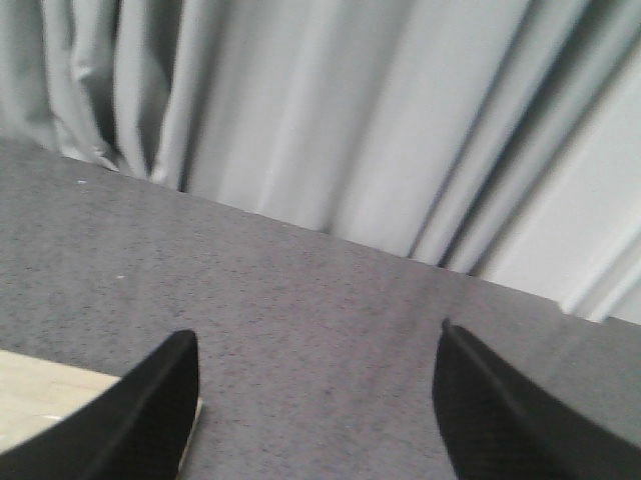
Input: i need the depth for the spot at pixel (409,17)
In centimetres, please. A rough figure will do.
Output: About 56 centimetres from the camera.
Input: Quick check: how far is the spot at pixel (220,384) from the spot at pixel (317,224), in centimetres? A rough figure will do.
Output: Roughly 31 centimetres in a straight line.
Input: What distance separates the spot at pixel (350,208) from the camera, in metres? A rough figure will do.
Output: Approximately 0.71 metres.
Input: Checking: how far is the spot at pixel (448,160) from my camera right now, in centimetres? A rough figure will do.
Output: Around 63 centimetres.
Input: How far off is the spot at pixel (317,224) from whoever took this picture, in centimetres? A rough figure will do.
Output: Looks like 71 centimetres.
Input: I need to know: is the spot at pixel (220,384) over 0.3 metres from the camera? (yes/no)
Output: yes
